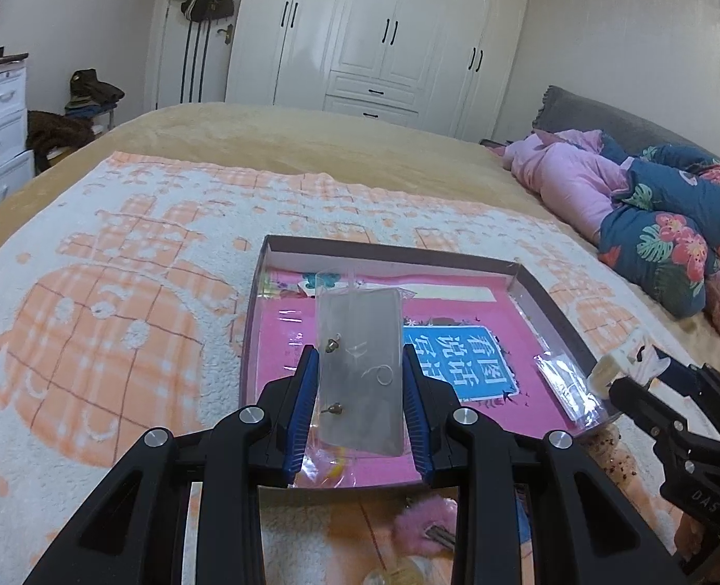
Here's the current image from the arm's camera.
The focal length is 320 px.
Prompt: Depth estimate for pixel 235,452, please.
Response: 6.3 cm

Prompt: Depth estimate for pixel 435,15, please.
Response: 178.4 cm

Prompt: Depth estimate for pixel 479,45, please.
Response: 196.8 cm

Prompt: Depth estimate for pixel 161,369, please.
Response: 18.6 cm

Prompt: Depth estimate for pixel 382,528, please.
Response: 14.4 cm

